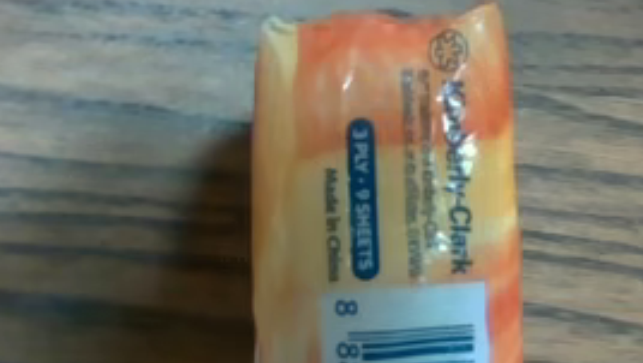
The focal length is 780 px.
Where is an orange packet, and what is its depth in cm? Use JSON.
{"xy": [387, 308], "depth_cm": 7.2}
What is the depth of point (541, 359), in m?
0.134
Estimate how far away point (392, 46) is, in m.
0.074
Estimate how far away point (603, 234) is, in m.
0.136
